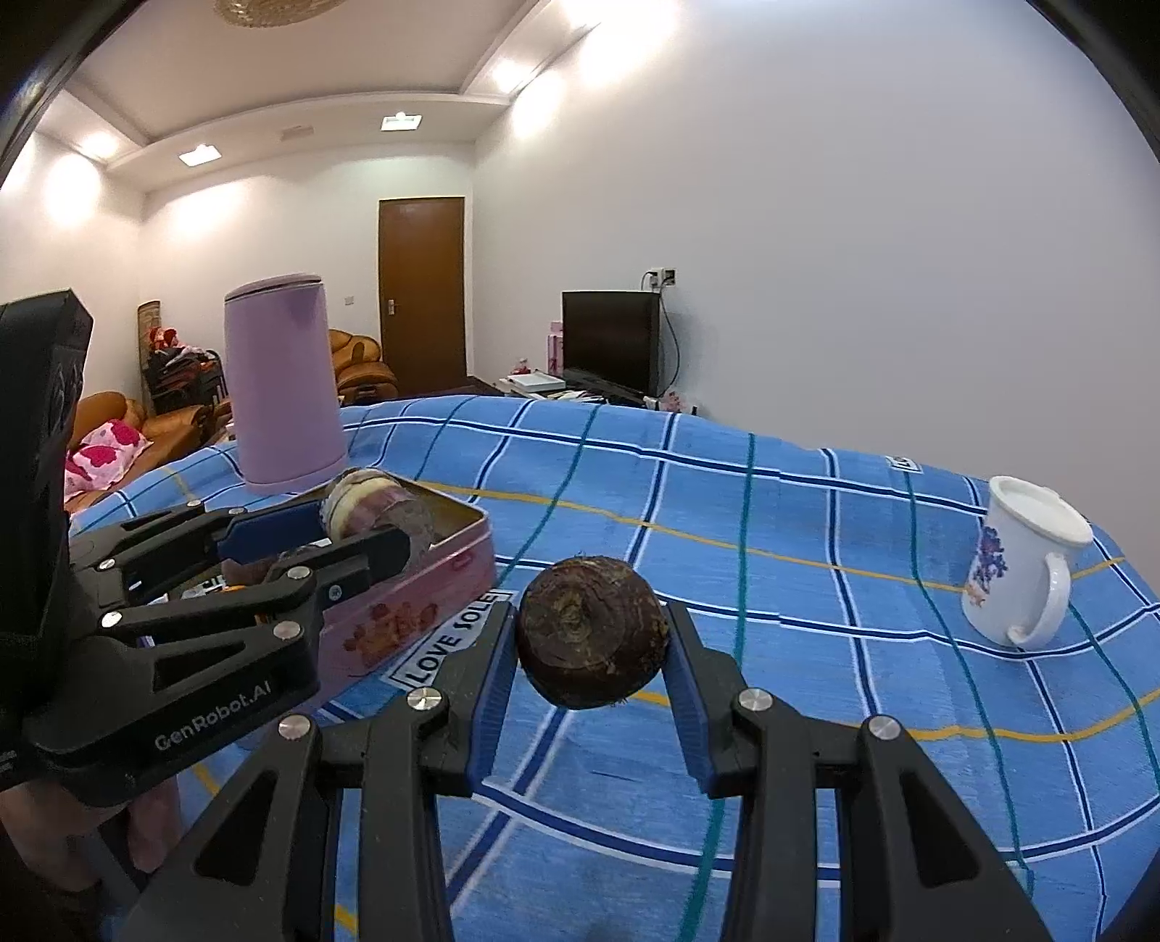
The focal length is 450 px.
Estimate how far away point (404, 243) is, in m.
3.514
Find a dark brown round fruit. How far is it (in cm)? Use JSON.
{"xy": [589, 622], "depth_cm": 10.4}
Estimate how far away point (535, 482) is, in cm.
38.8
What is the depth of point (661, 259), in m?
1.713
